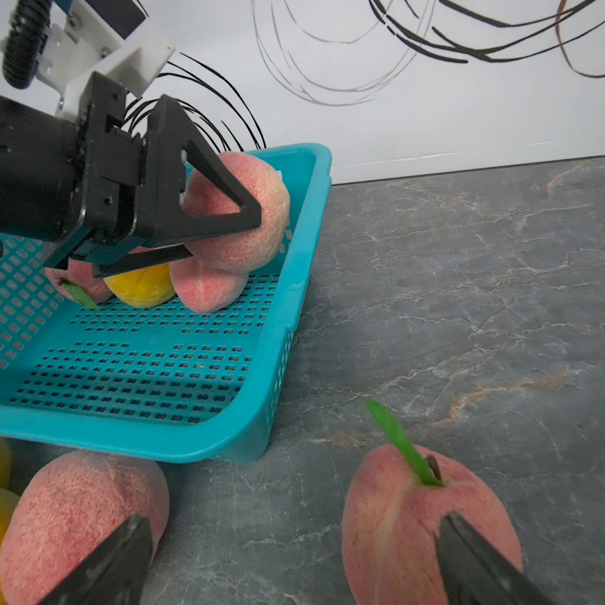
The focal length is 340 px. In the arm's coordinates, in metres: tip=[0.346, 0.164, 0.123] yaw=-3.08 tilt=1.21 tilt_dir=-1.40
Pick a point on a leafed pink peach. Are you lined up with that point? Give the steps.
Leafed pink peach: at (397, 523)
Spot straight below the gripper: (341, 543)
Gap right in the image ≈ 0.025 m
Gap up in the image ≈ 0.002 m
Image right, in the arm's axes = (cos(yaw), sin(yaw)) = (cos(-3.08), sin(-3.08)) = (-0.998, -0.062)
Image up, in the arm's axes = (-sin(yaw), cos(yaw)) = (0.062, -0.998)
Move = gap right * image right + gap up * image up = 0.025 * (-0.998, -0.062) + 0.002 * (0.062, -0.998) = (-0.025, -0.004) m
Goal = tip + move = (0.346, 0.164) + (-0.025, -0.004) = (0.321, 0.160) m
Length of the move = sqrt((-0.025)^2 + (-0.004)^2) = 0.025 m
Lined up (within 0.02 m)? 0.025 >= 0.02, so no
